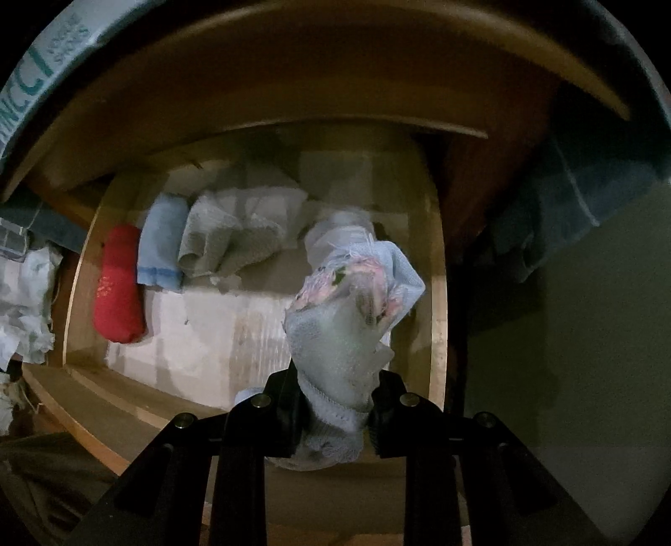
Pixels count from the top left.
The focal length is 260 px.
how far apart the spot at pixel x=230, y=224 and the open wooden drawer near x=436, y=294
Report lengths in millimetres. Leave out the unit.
170
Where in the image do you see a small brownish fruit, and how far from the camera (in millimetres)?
Not in this picture.
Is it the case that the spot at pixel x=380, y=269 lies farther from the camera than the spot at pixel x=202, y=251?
Nope.
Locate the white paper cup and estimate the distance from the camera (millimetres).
Not in view.
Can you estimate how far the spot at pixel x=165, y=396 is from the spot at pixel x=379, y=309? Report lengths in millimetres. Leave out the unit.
234
